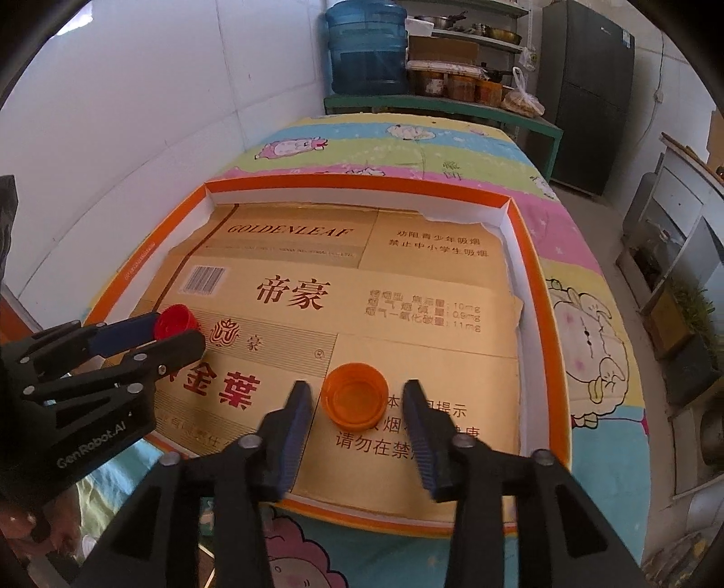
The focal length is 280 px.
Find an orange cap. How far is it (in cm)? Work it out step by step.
Pixel: (355, 396)
Endpoints: (320, 394), (388, 400)
Apparent size = sqrt((388 - 320)^2 + (400 - 394)^2) = 68 px
Actual size ≈ 3.1 cm
Depth = focal length * actual size / apparent size = 280 * 3.1 / 68 = 12.8 cm
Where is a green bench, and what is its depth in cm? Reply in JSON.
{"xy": [444, 111], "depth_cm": 68.2}
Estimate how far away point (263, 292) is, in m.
0.173
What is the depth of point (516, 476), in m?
0.063
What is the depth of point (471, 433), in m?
0.119
